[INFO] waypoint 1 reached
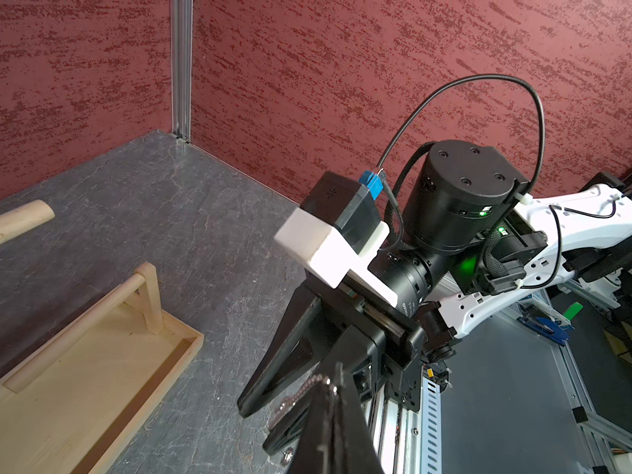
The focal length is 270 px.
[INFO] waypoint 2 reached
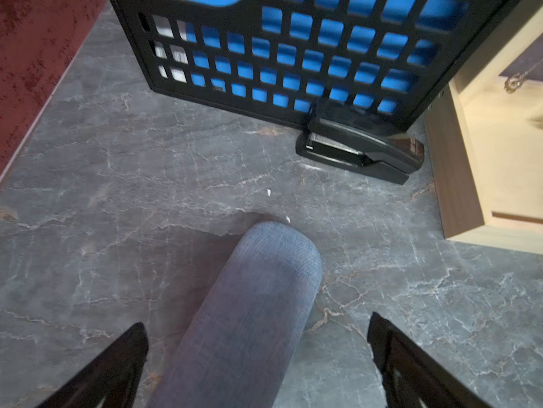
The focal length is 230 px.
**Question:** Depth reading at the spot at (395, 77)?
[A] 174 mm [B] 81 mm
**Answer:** A

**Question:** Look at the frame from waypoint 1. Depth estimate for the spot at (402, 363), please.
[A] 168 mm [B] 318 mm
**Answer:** A

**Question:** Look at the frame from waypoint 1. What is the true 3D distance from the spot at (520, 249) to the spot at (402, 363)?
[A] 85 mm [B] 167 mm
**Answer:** B

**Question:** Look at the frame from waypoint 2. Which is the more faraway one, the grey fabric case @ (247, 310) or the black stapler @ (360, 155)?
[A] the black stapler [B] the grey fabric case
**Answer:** A

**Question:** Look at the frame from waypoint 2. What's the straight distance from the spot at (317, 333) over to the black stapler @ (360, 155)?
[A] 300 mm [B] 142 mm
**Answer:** B

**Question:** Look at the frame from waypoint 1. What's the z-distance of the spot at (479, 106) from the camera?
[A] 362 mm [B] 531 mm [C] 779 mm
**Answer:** B

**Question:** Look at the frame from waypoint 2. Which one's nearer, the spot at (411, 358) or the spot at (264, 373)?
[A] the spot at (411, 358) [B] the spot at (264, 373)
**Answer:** A

